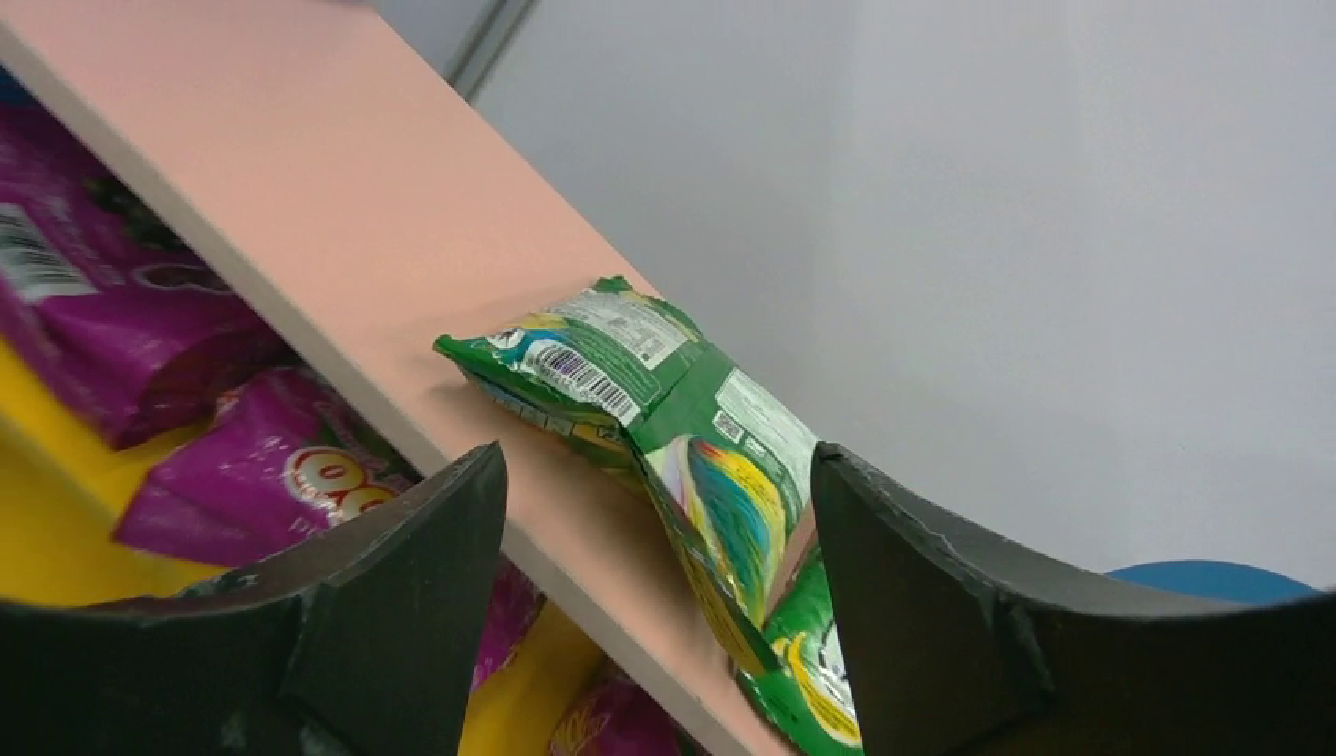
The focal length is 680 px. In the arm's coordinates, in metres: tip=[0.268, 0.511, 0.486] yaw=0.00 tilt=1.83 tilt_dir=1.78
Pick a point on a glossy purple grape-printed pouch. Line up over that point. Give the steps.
Glossy purple grape-printed pouch: at (126, 326)
Spot straight below the gripper: (519, 596)
Gap right in the picture ≈ -0.137 m
Gap up in the picture ≈ 0.091 m
Picture right, in the arm's axes = (cos(yaw), sin(yaw)) = (cos(0.00), sin(0.00)) = (1.000, 0.000)
Picture up, in the arm's axes = (-sin(yaw), cos(yaw)) = (0.000, 1.000)
Move = gap right × picture right + gap up × picture up = -0.137 × (1.000, 0.000) + 0.091 × (0.000, 1.000) = (-0.137, 0.091) m
New position = tip + move = (0.268, 0.511) + (-0.137, 0.091) = (0.131, 0.602) m
Distance to move = √((-0.137)² + 0.091²) = 0.164 m
Lined up to begin with (within 0.02 m)? 0.164 ≥ 0.02, so no
